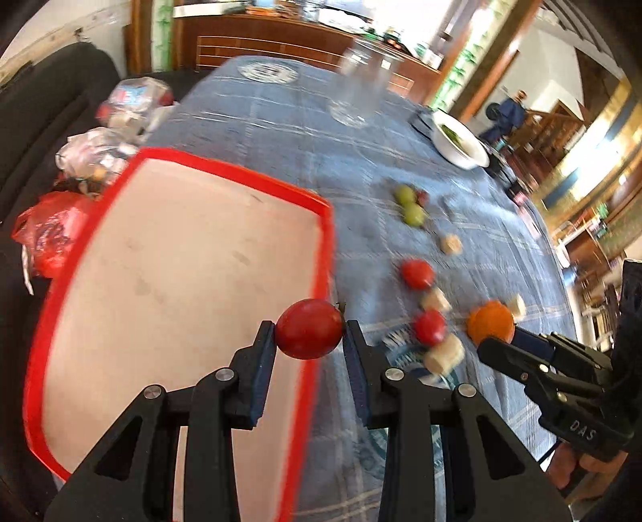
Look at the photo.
the surface at (x=261, y=209) camera distance	23.0 cm
deeper object, the red-rimmed tray at (x=325, y=208) vs the red tomato at (x=309, y=334)	the red-rimmed tray
front-most of the surface at (x=503, y=196), the surface at (x=131, y=203)	the surface at (x=131, y=203)
